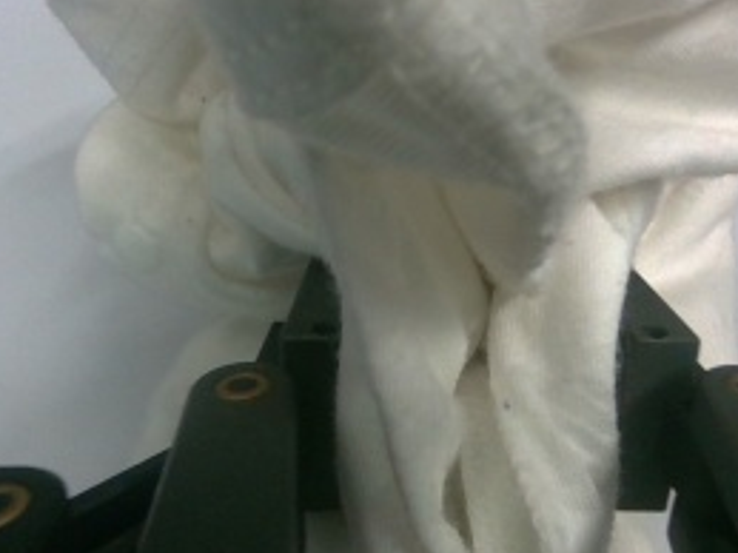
- measured depth of the point at x=98, y=494: 6.5 cm
- the point at x=360, y=486 ↔ the point at x=98, y=494 distance: 2.9 cm
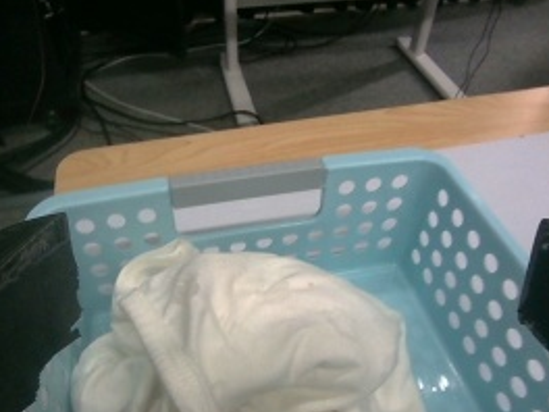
- measured depth of the point at x=94, y=323: 25.0 cm
- the point at x=94, y=323 ↔ the point at x=529, y=107 distance: 45.9 cm
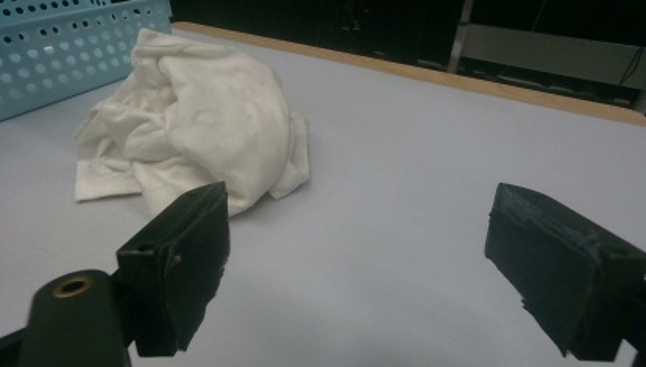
- measured depth of the point at x=486, y=103: 37.1 cm
- the point at x=575, y=24 ↔ the point at x=381, y=261 distance: 178.6 cm
